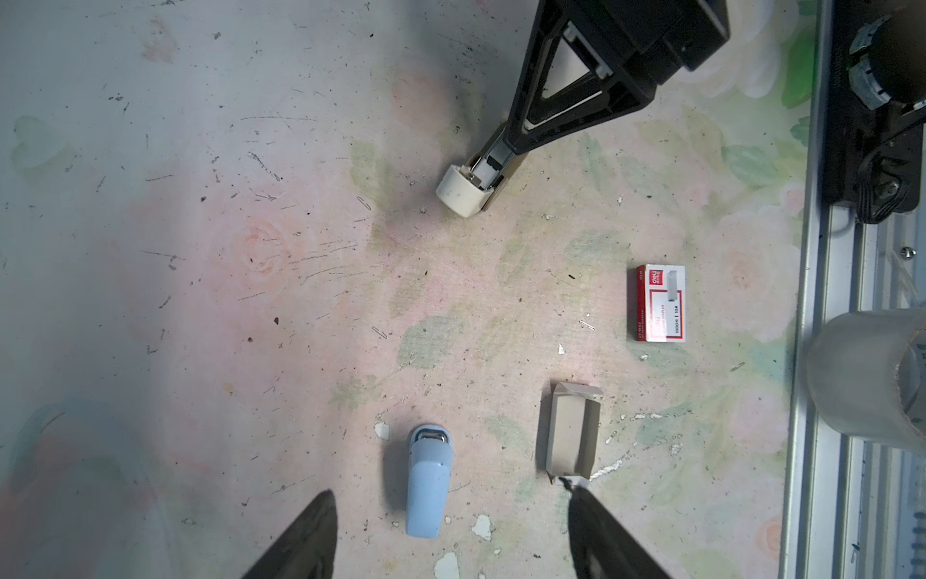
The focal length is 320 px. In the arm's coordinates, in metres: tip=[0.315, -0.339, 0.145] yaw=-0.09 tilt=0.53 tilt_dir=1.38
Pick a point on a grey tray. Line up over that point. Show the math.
Grey tray: at (568, 431)
Going straight down, the gripper lands at: (436, 406)
Error right in the image ~ 0.095 m
Error up in the image ~ -0.019 m
Image right, in the arm's axes = (cos(yaw), sin(yaw)) = (cos(-0.09), sin(-0.09)) = (0.996, -0.090)
Image up, in the arm's axes = (-sin(yaw), cos(yaw)) = (0.090, 0.996)
Move = error right * image right + error up * image up = 0.095 * (0.996, -0.090) + (-0.019) * (0.090, 0.996) = (0.093, -0.027) m
New position = tip + move = (0.315, -0.339) + (0.093, -0.027) = (0.408, -0.366) m
Length of the move = sqrt(0.093**2 + (-0.027)**2) = 0.097 m
Lined up before moving (within 0.02 m)? 0.097 >= 0.02, so no
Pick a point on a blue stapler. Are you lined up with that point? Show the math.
Blue stapler: at (428, 481)
Going straight down, the gripper lands at: (436, 406)
Error right in the image ~ -0.006 m
Error up in the image ~ -0.035 m
Image right, in the arm's axes = (cos(yaw), sin(yaw)) = (cos(-0.09), sin(-0.09)) = (0.996, -0.090)
Image up, in the arm's axes = (-sin(yaw), cos(yaw)) = (0.090, 0.996)
Move = error right * image right + error up * image up = -0.006 * (0.996, -0.090) + (-0.035) * (0.090, 0.996) = (-0.009, -0.034) m
New position = tip + move = (0.315, -0.339) + (-0.009, -0.034) = (0.306, -0.373) m
Length of the move = sqrt((-0.009)**2 + (-0.034)**2) = 0.035 m
Lined up (within 0.02 m)? 0.035 >= 0.02, so no
